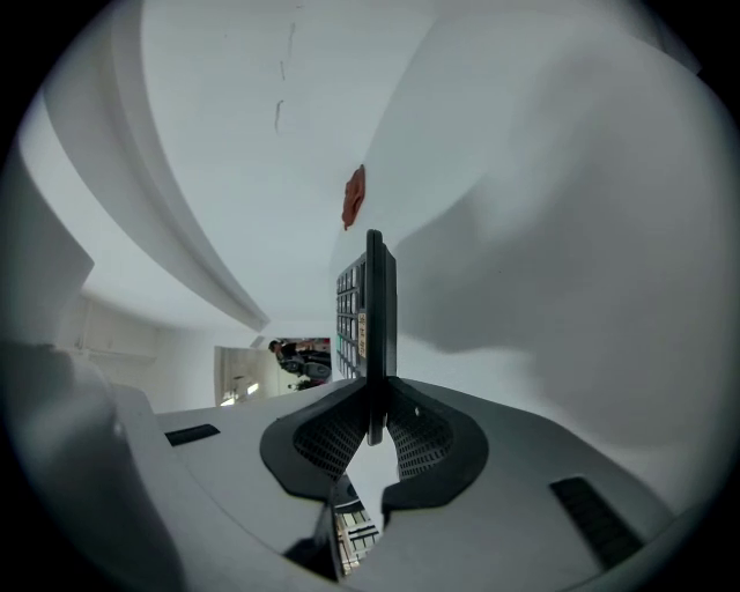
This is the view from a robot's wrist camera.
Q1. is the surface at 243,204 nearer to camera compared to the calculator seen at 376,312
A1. Nope

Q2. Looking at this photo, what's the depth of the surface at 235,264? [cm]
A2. Approx. 75.5 centimetres

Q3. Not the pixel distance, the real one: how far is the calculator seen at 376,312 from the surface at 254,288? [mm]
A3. Approx. 1208 millimetres

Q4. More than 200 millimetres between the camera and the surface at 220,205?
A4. Yep

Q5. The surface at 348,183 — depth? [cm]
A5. Approx. 46.1 centimetres

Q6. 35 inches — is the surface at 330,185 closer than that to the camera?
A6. Yep

